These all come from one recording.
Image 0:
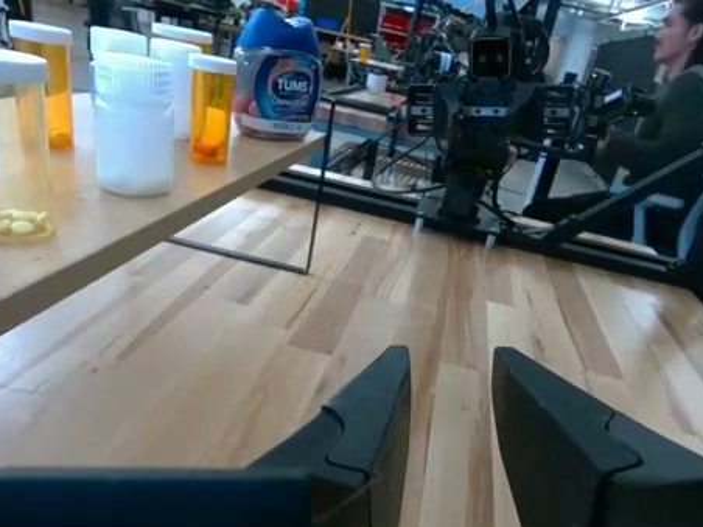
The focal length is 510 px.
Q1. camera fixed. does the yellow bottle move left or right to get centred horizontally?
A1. Right

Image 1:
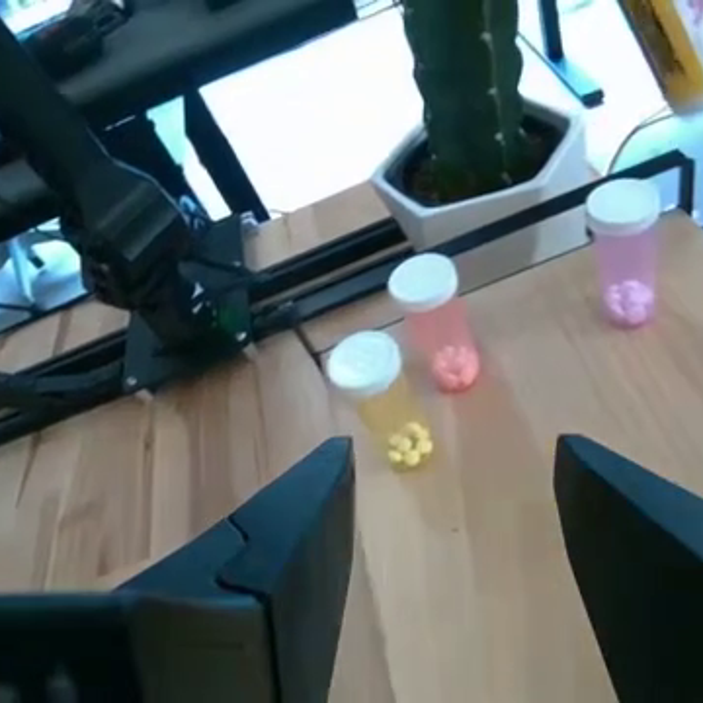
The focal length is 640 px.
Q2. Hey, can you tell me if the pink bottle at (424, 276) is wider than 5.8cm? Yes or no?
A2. No

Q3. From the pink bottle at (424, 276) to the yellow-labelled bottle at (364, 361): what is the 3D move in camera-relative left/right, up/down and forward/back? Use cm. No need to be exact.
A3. 2cm left; 3cm down; 2cm back

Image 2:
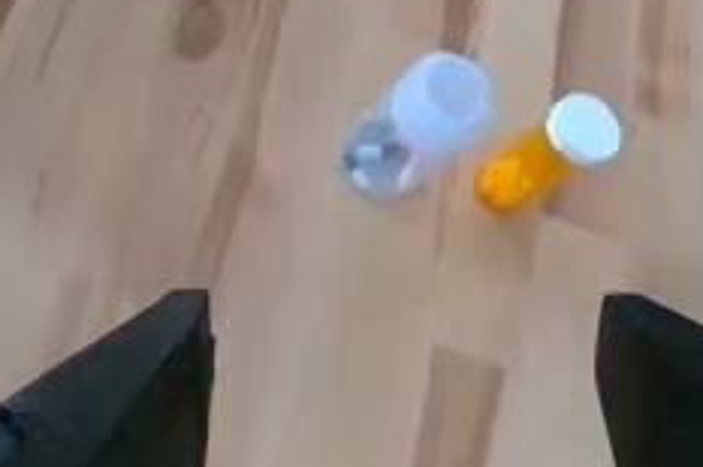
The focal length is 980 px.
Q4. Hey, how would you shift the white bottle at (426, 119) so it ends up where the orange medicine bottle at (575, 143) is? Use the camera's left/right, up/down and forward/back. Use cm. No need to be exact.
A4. 5cm right; 1cm down; 2cm forward

